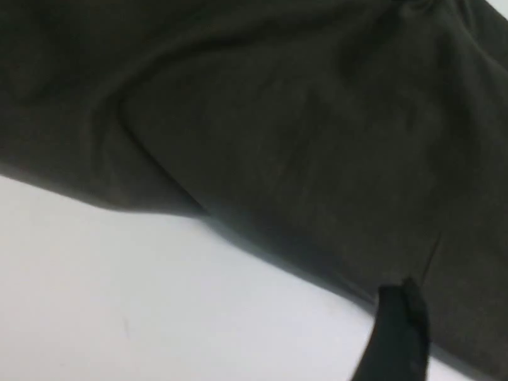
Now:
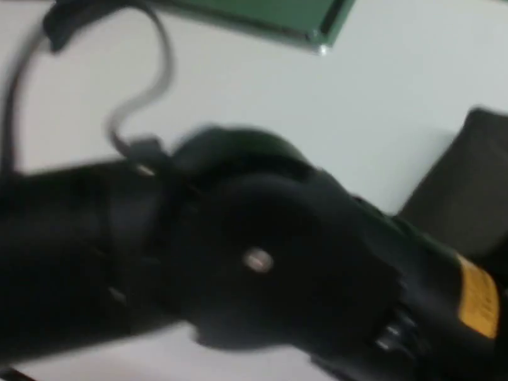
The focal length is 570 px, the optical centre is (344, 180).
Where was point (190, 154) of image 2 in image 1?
moved
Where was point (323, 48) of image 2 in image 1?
out of view
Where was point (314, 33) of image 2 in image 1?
out of view
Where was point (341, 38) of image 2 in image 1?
out of view
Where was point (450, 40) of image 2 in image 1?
out of view
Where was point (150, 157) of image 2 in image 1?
moved
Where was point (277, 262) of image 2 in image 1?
out of view
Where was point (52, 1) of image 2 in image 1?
out of view
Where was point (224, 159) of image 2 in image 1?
moved
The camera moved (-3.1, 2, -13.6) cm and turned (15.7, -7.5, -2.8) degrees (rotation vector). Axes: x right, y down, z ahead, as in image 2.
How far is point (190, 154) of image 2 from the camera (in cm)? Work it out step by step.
Match in image 1: it moved, so can't triangulate
Estimated depth: about 17.6 cm
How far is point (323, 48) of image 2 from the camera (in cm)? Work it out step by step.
Match in image 1: out of view, so can't triangulate
Estimated depth: about 60.0 cm
